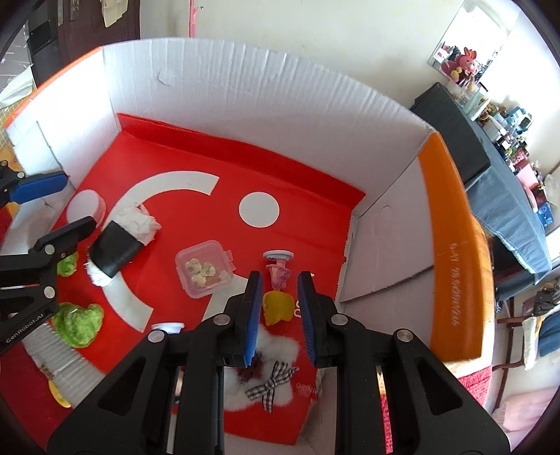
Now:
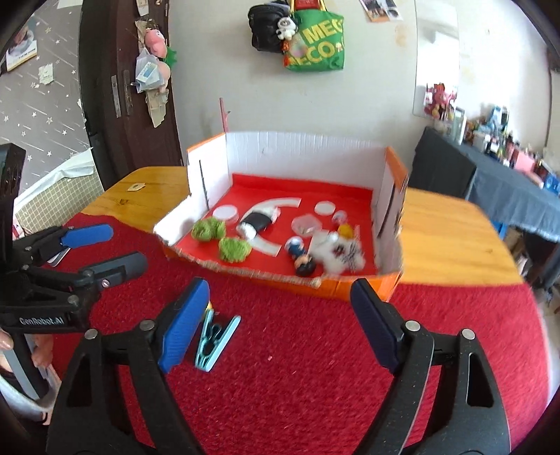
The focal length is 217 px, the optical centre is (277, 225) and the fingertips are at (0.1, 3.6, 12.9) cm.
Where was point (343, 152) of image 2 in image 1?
[325, 105]
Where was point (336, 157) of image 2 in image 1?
[308, 111]
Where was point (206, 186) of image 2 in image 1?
[59, 156]
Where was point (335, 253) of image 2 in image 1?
[241, 374]
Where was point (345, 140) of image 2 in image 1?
[330, 73]
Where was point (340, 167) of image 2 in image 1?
[310, 132]
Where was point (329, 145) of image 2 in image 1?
[297, 77]
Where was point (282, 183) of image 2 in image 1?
[194, 138]
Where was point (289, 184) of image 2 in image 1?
[205, 143]
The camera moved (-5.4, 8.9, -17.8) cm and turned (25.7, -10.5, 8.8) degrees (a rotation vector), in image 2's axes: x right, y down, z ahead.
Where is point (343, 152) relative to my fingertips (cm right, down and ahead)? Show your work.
In image 1: (325, 105)
Lens distortion: noticeable, but triangulation still works here
Without the rotation = (325, 105) rotated by (-25.7, 10.5, -8.8) degrees = (349, 202)
Disparity in y = 202 - 152 = 50 px
Pixels from centre = 202 - 225 = -23 px
Depth = (focal length · move down - pixels from centre · move ahead) / disparity = (217 · 8.9 - (-23) · (-17.8)) / 50 = (1931.3 - 409.4) / 50 = 1521.9 / 50 = 30.4 cm
Right of the camera ≈ 10.0 cm
Down from the camera ≈ -11.0 cm
From the fingertips = (right, down, depth) - fingertips = (10.0, -11.0, 30.4) - (0.1, 3.6, 12.9) = (9.9, -14.6, 17.5) cm
Between the fingers? no
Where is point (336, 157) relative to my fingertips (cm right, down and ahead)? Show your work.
In image 1: (308, 111)
Lens distortion: noticeable, but triangulation still works here
Without the rotation = (308, 111) rotated by (-25.7, 10.5, -8.8) degrees = (335, 209)
Disparity in y = 209 - 157 = 52 px
Pixels from centre = 209 - 225 = -16 px
Depth = (focal length · move down - pixels from centre · move ahead) / disparity = (217 · 8.9 - (-16) · (-17.8)) / 52 = (1931.3 - 284.8) / 52 = 1646.5 / 52 = 31.7 cm
Right of the camera ≈ 9.3 cm
Down from the camera ≈ -10.6 cm
From the fingertips = (right, down, depth) - fingertips = (9.3, -10.6, 31.7) - (0.1, 3.6, 12.9) = (9.2, -14.2, 18.8) cm
Between the fingers? no
